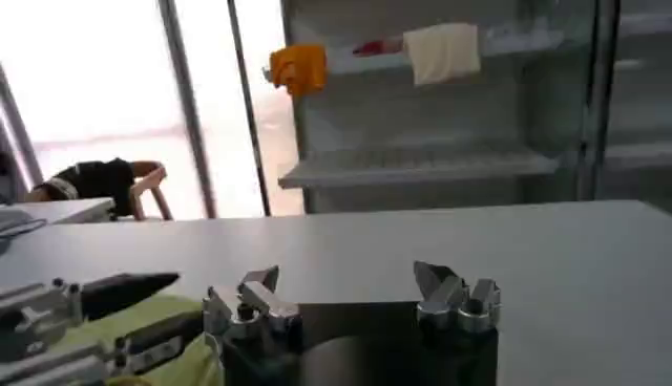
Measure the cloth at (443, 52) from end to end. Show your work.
Physical size ≈ 19.4 cm
Opposite edges: (410, 60), (478, 44)
Apparent size = √((478 - 410)² + (60 - 44)²) = 70 px
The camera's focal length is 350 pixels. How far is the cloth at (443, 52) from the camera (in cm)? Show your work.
Distance from the camera = focal length · physical size / apparent size = 350 · 19.4 / 70 = 97.0 cm
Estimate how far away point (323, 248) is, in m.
0.512
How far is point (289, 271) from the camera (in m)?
0.458
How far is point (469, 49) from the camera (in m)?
1.000
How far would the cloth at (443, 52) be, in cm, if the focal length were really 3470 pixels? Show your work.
Distance from the camera = focal length · physical size / apparent size = 3470 · 19.4 / 70 = 961.7 cm
